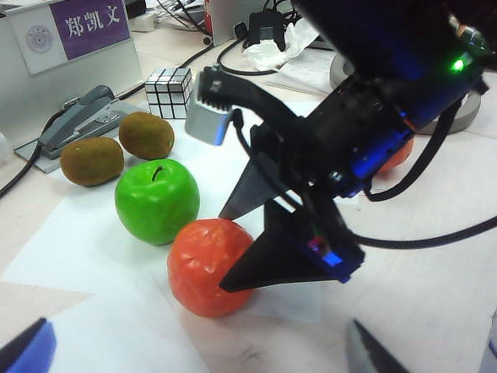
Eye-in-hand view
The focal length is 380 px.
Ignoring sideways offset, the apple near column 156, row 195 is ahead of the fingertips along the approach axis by 22.4cm.
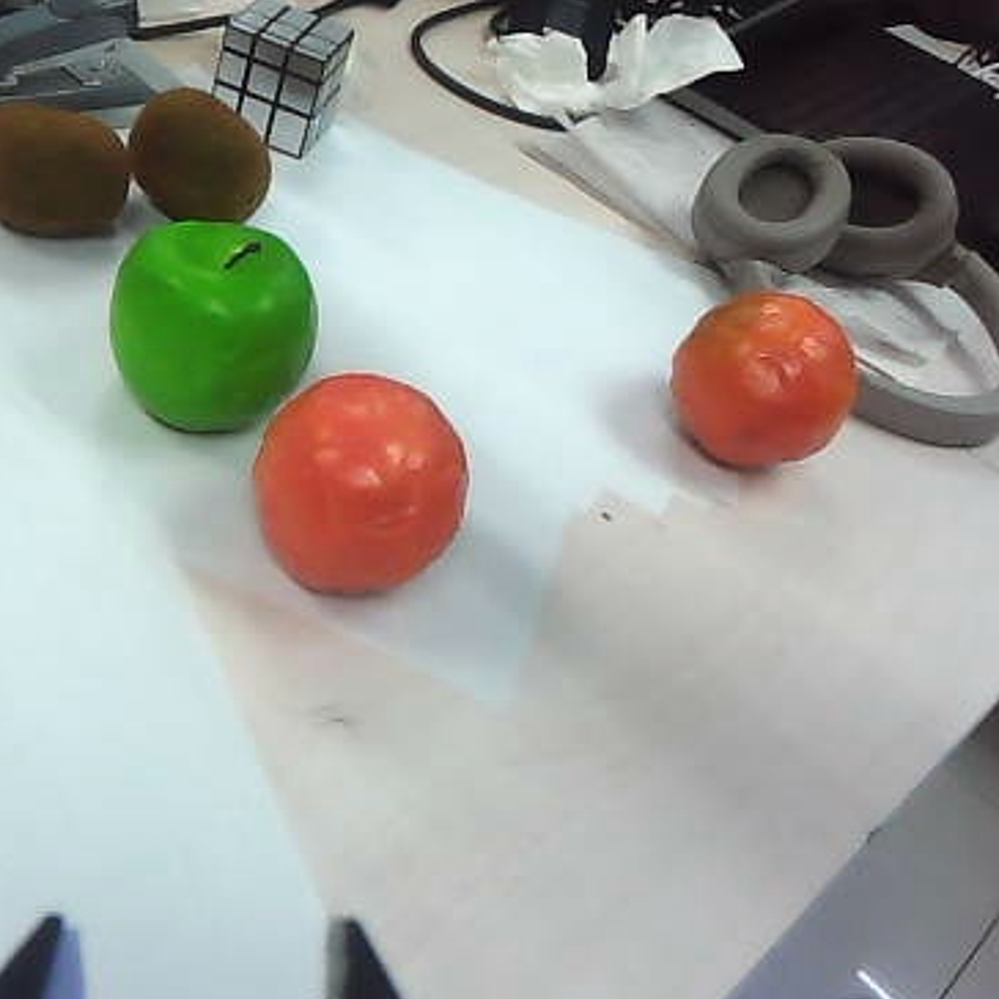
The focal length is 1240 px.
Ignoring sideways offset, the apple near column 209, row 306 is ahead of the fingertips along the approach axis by 35.2cm.
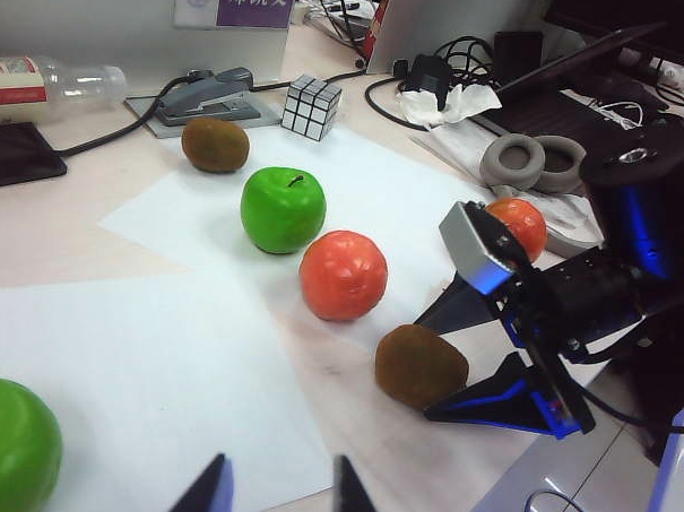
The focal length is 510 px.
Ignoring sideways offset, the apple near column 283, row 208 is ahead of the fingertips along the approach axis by 34.9cm.
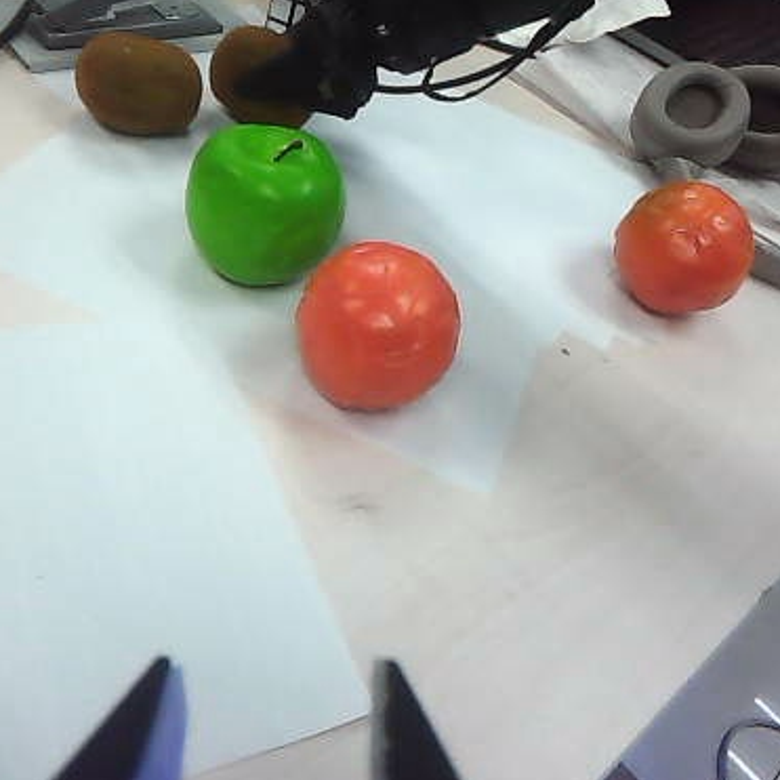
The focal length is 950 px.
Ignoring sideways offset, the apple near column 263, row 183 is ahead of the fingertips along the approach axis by 35.4cm.
